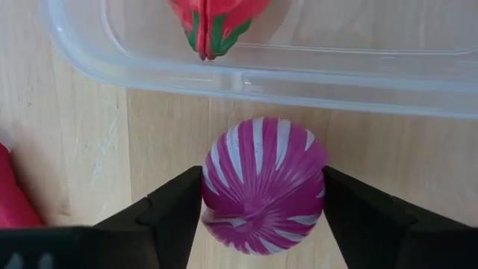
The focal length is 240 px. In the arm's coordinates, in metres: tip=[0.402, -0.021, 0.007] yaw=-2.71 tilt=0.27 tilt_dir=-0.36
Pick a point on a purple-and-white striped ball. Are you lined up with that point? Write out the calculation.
Purple-and-white striped ball: at (264, 187)
Going straight down, the gripper lands at: (263, 179)
Error right in the image: about 0.003 m
Error up in the image: about 0.004 m
Image right, in the arm's axes = (cos(yaw), sin(yaw)) = (cos(-2.71), sin(-2.71)) = (-0.908, -0.418)
Image up, in the arm's axes = (-sin(yaw), cos(yaw)) = (0.418, -0.908)
Move = error right * image right + error up * image up = 0.003 * (-0.908, -0.418) + 0.004 * (0.418, -0.908) = (-0.001, -0.005) m
Goal = tip + move = (0.402, -0.021) + (-0.001, -0.005) = (0.401, -0.026) m
Distance to move = sqrt((-0.001)^2 + (-0.005)^2) = 0.005 m
Lined up (within 0.02 m)? 0.005 < 0.02, so yes
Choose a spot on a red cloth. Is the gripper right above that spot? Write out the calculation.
Red cloth: at (19, 216)
Going straight down, the gripper lands at: (263, 179)
Error right in the image: about -0.155 m
Error up in the image: about -0.037 m
Image right, in the arm's axes = (cos(yaw), sin(yaw)) = (cos(-2.71), sin(-2.71)) = (-0.908, -0.418)
Image up, in the arm's axes = (-sin(yaw), cos(yaw)) = (0.418, -0.908)
Move = error right * image right + error up * image up = -0.155 * (-0.908, -0.418) + (-0.037) * (0.418, -0.908) = (0.125, 0.098) m
Goal = tip + move = (0.402, -0.021) + (0.125, 0.098) = (0.527, 0.077) m
Distance to move = sqrt(0.125^2 + 0.098^2) = 0.159 m
Lined up (within 0.02 m)? 0.159 >= 0.02, so no
